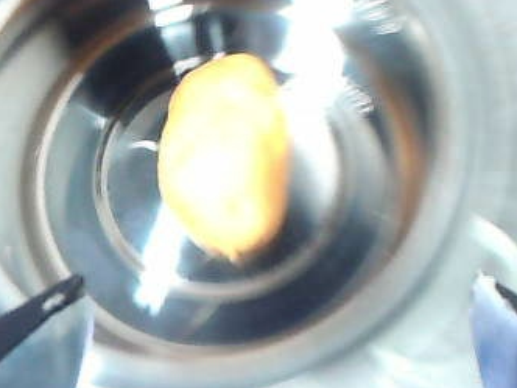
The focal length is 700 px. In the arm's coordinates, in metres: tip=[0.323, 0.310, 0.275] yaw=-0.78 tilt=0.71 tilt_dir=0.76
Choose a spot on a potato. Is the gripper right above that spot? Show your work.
Potato: pixel (226, 156)
Going straight down, the gripper lands at: (269, 348)
Error right in the picture ≈ -0.020 m
Error up in the picture ≈ 0.083 m
Picture right, in the arm's axes = (cos(yaw), sin(yaw)) = (cos(-0.78), sin(-0.78)) = (0.711, -0.703)
Picture up, in the arm's axes = (-sin(yaw), cos(yaw)) = (0.703, 0.711)
Move = error right * picture right + error up * picture up = -0.020 * (0.711, -0.703) + 0.083 * (0.703, 0.711) = (0.044, 0.073) m
Target = tip + move = (0.323, 0.310) + (0.044, 0.073) = (0.367, 0.383) m
Distance to move = sqrt(0.044^2 + 0.073^2) = 0.085 m
Lined up (within 0.02 m)? 0.085 >= 0.02, so no
